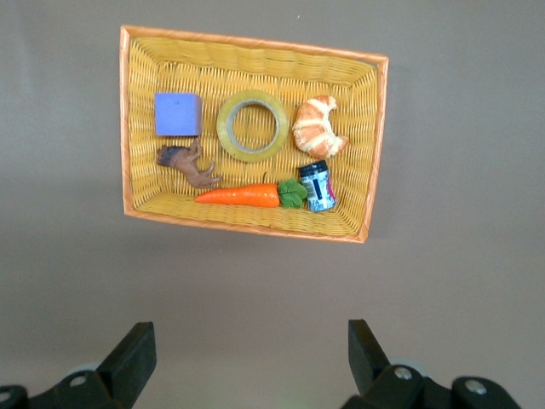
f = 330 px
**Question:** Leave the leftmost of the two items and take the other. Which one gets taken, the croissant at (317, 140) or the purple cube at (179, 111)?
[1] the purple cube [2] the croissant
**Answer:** 2

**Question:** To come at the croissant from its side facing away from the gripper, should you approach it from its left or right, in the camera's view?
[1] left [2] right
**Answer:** 2

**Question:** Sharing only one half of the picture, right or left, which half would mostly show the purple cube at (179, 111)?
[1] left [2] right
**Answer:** 1

